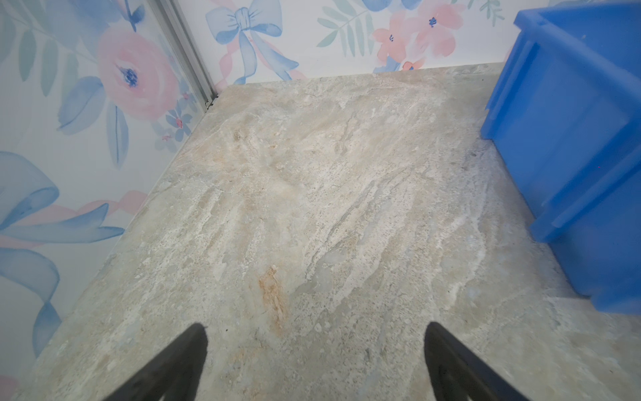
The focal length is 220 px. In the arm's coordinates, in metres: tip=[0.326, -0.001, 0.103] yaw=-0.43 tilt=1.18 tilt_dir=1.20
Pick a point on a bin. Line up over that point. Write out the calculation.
Bin: pixel (562, 124)
Spot straight below the gripper: (332, 368)
Offset right in the image ≈ 0.194 m
Offset up in the image ≈ 0.134 m
Image right, in the arm's axes = (cos(yaw), sin(yaw)) = (cos(-0.43), sin(-0.43)) = (0.909, -0.417)
Image up, in the arm's axes = (-sin(yaw), cos(yaw)) = (0.417, 0.909)
Move = offset right × image right + offset up × image up = 0.194 × (0.909, -0.417) + 0.134 × (0.417, 0.909) = (0.232, 0.041) m
Goal = tip + move = (0.326, -0.001) + (0.232, 0.041) = (0.558, 0.040) m
Length of the move = √(0.232² + 0.041²) = 0.236 m
Already lined up (within 0.02 m)? 0.236 ≥ 0.02, so no
